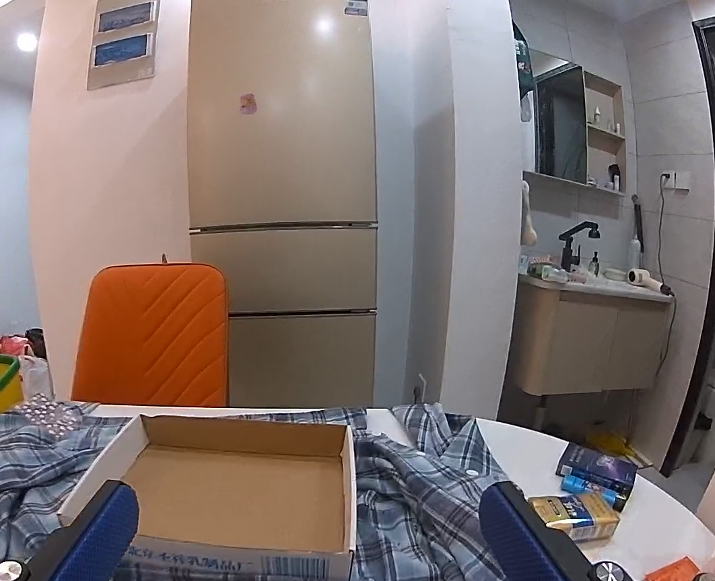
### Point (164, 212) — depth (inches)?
60.5 in

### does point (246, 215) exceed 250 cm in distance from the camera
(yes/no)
no

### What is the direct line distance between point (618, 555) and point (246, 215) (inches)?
42.8 in

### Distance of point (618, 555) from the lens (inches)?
10.4 in

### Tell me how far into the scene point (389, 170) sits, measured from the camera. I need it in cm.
164.8 cm

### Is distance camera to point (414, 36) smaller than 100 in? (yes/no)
yes

